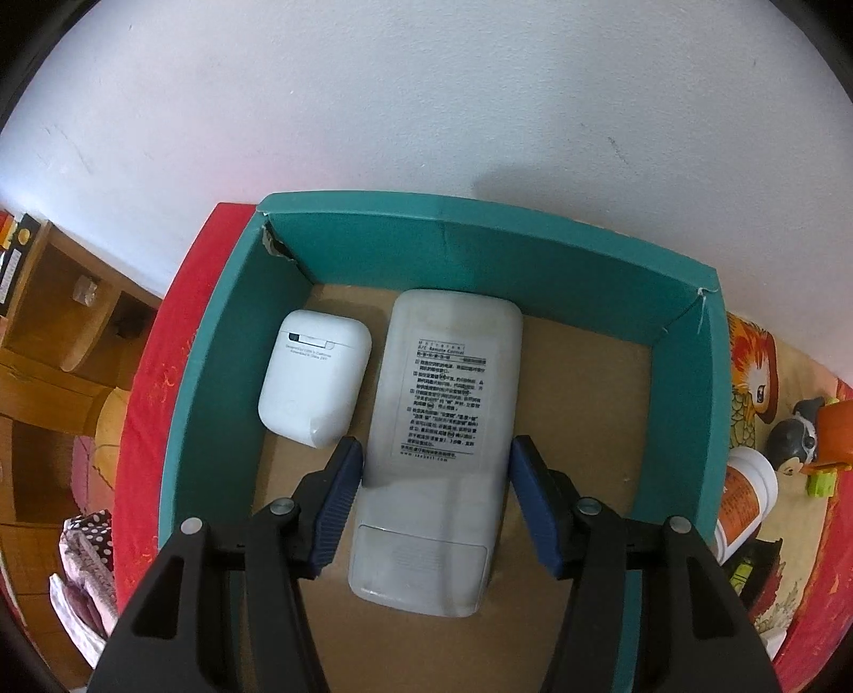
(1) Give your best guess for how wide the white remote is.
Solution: ~47 millimetres
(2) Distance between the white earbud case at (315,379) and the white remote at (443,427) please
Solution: ~49 millimetres
